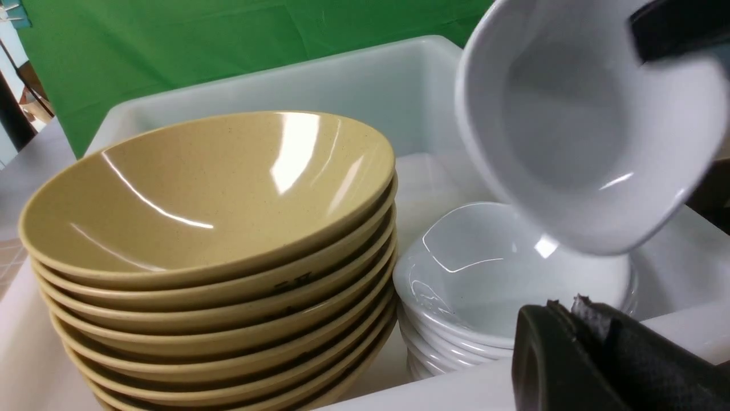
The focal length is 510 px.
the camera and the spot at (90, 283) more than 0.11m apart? yes
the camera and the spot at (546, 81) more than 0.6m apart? no
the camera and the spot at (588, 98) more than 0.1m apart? yes
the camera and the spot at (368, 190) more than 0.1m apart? yes
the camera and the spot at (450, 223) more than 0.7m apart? no
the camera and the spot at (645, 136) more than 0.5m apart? no
